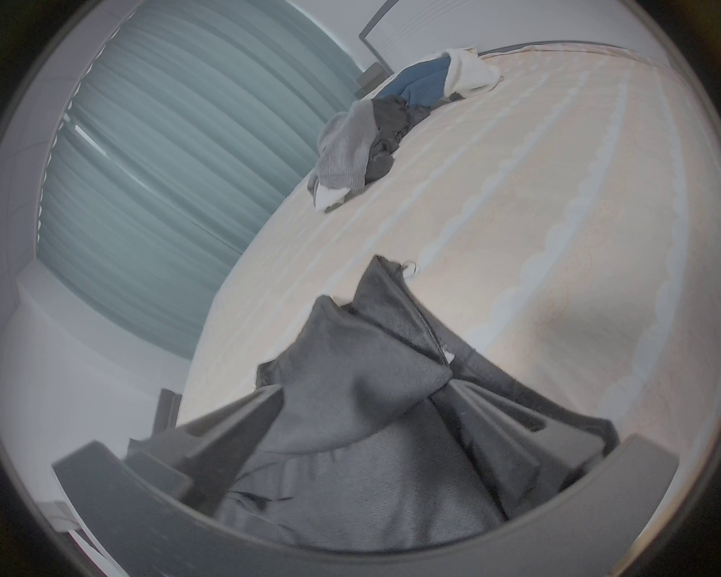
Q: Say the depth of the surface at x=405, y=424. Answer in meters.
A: around 0.090 metres
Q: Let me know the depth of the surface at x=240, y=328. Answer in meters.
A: around 0.393 metres
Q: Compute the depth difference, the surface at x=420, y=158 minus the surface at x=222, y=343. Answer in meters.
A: around -0.209 metres
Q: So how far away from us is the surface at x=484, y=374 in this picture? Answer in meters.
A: around 0.085 metres
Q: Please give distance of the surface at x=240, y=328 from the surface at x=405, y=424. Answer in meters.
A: around 0.423 metres
